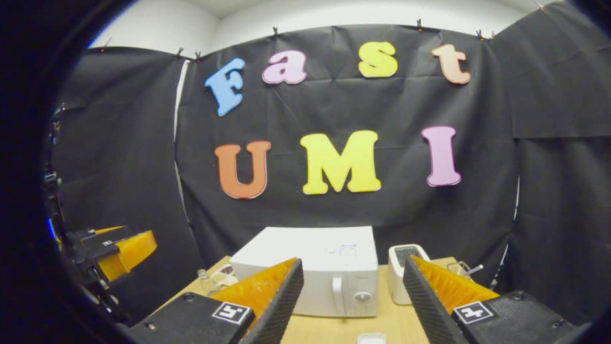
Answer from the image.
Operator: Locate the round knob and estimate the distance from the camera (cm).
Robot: (362, 297), 45.1 cm
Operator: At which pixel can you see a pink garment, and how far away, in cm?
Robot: I'd need a view that shows the pink garment, and this one doesn't.
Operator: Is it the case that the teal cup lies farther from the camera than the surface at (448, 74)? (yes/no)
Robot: I can't find the teal cup in this picture.
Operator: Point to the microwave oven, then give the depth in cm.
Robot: (318, 273), 47.2 cm
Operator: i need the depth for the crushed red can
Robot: I can't see the crushed red can here.
